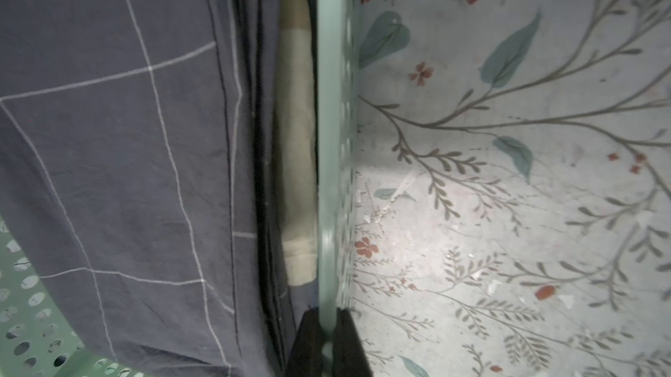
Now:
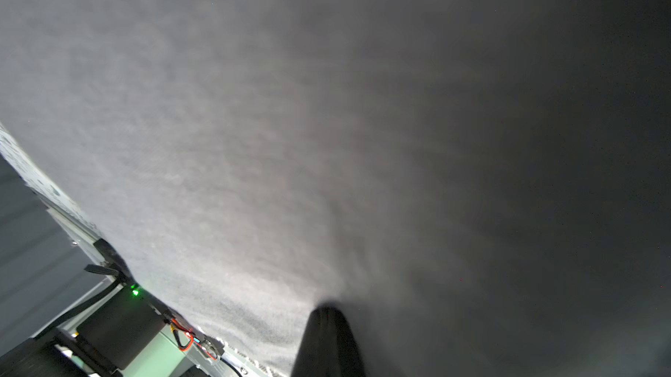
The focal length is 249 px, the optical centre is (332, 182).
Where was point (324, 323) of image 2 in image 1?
moved
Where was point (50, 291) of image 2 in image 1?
out of view
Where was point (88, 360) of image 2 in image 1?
out of view
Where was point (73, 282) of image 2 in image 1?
out of view
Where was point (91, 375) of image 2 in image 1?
out of view
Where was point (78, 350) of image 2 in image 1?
out of view
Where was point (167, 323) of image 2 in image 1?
out of view
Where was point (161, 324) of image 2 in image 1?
out of view
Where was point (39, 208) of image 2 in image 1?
out of view
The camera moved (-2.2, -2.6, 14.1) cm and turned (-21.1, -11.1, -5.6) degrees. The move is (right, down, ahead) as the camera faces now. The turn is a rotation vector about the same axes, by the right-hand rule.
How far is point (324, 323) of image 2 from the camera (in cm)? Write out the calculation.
Same point in image 1: it moved, so can't triangulate
Depth ≈ 8.4 cm
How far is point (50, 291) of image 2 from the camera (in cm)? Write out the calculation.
Same point in image 1: out of view, so can't triangulate
Depth ≈ 45.0 cm
